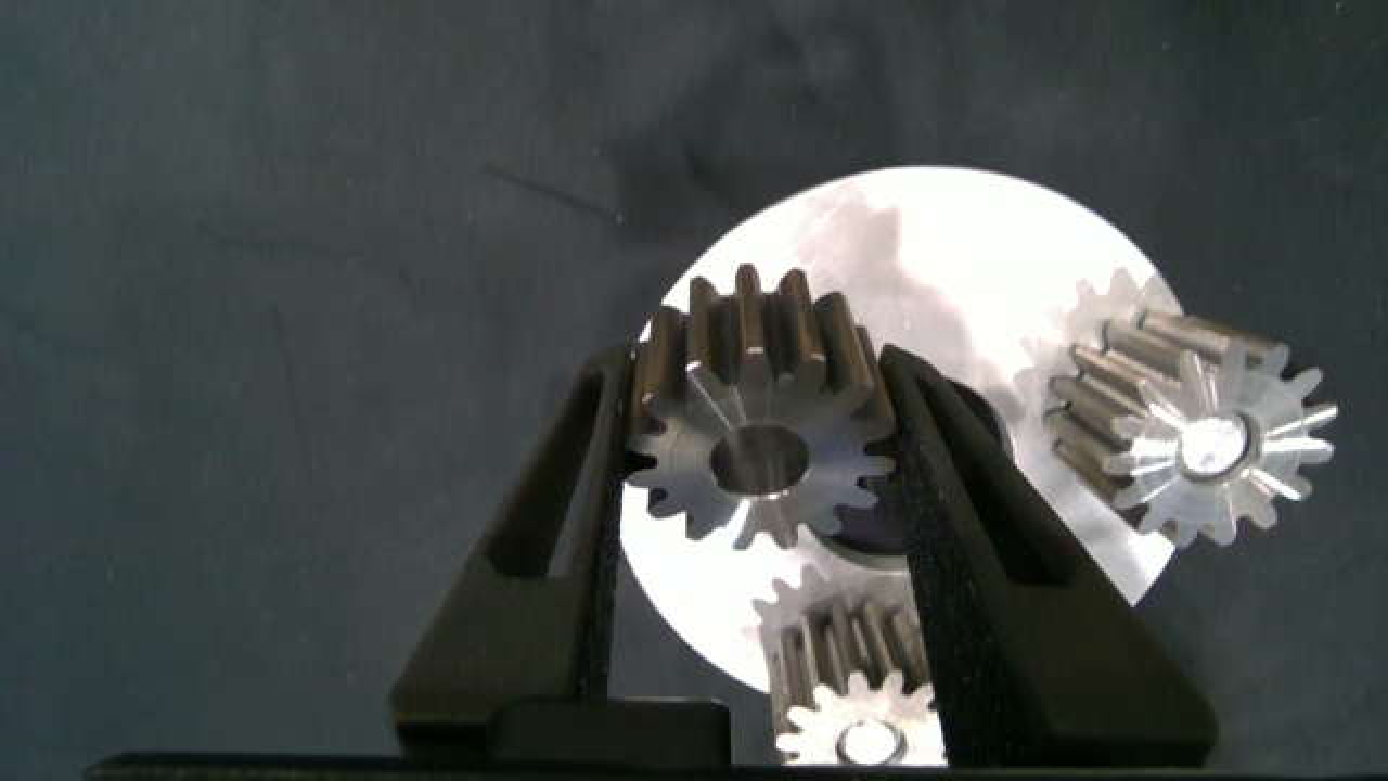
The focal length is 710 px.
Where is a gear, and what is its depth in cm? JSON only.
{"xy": [760, 404], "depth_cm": 10.4}
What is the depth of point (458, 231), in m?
0.157
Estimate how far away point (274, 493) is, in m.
0.178
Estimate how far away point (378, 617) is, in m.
0.188
